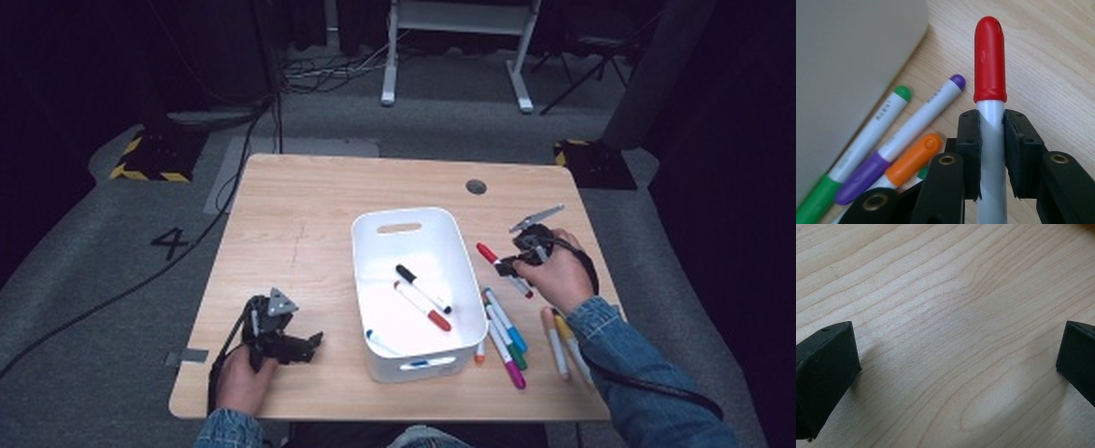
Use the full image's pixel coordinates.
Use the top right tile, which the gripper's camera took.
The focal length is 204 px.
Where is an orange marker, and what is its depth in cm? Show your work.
Position in the image: (911, 162)
Edges: (899, 157), (914, 174)
Span in pixels = sqrt((914 - 899)^2 + (174 - 157)^2) = 23 px
Actual span ≈ 1.6 cm
Distance from the camera = focal length * actual span / span in pixels = 204 * 1.6 / 23 = 14.2 cm
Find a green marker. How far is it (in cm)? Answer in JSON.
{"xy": [869, 140], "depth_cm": 15.6}
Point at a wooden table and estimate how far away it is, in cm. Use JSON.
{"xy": [1092, 70], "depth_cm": 17.6}
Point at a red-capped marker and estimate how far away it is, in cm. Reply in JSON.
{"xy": [989, 70], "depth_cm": 10.4}
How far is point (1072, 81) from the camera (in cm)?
17.4
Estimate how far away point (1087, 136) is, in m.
0.163
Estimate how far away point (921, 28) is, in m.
0.170
